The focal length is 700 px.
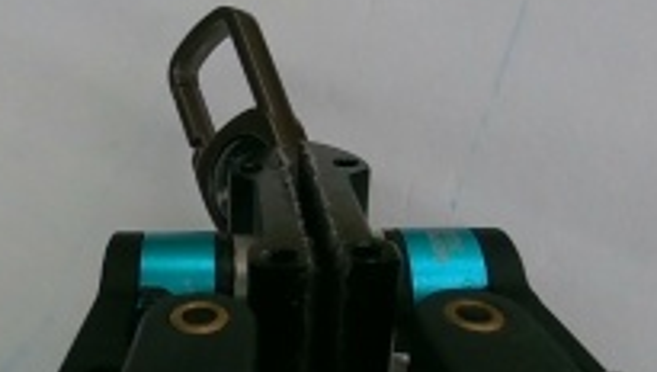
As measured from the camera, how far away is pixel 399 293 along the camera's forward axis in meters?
0.086

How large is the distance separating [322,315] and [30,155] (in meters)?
0.101

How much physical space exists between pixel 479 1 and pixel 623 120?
43 mm

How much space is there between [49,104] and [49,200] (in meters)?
0.025

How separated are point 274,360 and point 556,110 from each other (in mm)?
109

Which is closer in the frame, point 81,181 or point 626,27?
point 81,181

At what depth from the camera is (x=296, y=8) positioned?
175mm

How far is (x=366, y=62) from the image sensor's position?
0.559ft

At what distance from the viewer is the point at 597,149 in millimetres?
165

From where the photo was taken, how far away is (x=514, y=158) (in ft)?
0.536

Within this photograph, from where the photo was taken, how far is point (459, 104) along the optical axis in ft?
0.550

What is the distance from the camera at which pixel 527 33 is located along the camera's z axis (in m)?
0.176

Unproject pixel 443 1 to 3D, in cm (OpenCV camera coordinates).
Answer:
(2.8, -4.6, 17.8)

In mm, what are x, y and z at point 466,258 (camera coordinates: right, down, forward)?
(17, 9, 89)

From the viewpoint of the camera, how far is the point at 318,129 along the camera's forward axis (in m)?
0.163

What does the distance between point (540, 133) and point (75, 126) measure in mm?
108

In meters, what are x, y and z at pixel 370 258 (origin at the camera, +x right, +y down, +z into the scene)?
(0.005, 0.008, 0.084)

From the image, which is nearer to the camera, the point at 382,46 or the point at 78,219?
the point at 78,219

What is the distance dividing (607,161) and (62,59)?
0.130 meters

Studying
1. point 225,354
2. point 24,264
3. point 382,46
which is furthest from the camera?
point 382,46

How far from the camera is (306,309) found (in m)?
0.083

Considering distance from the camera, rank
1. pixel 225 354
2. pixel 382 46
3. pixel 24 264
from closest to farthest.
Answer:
pixel 225 354, pixel 24 264, pixel 382 46

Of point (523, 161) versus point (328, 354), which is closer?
point (328, 354)
